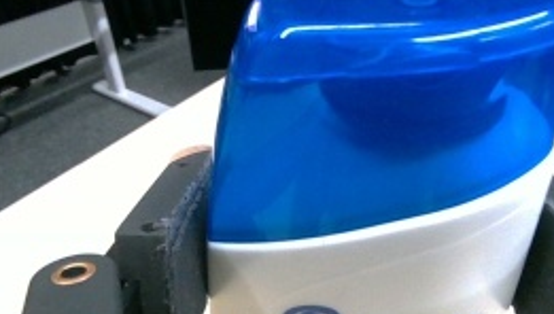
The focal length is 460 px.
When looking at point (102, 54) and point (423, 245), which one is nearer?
point (423, 245)

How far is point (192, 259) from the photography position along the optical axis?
78 mm

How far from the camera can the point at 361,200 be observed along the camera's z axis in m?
0.065

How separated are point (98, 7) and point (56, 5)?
0.348 meters

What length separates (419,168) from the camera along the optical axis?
0.062 meters

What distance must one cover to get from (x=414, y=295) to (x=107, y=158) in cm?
40.5

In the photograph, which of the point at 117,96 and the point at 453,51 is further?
the point at 117,96

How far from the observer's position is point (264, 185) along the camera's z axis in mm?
68

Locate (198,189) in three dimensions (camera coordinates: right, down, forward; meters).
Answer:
(-0.014, 0.006, 0.083)

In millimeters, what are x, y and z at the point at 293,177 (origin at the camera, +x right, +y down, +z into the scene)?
(3, 3, 66)

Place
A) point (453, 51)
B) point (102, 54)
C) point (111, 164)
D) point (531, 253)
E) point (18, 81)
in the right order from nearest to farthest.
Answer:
point (453, 51) → point (531, 253) → point (111, 164) → point (102, 54) → point (18, 81)

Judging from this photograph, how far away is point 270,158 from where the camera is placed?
0.216 feet

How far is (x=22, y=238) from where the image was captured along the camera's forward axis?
0.359 metres

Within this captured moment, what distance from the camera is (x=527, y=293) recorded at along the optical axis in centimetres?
8.2

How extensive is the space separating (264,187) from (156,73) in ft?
6.595

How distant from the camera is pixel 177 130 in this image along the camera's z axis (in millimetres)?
465

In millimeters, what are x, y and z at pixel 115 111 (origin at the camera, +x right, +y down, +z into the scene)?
(-588, -168, 1735)

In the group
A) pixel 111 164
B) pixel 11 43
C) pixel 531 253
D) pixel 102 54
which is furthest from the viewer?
pixel 102 54

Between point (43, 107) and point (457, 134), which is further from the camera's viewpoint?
point (43, 107)

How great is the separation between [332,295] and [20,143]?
1770 mm

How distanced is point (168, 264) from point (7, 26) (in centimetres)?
162.2

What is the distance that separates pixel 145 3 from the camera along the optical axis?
219.7cm

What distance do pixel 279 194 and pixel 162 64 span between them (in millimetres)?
2072
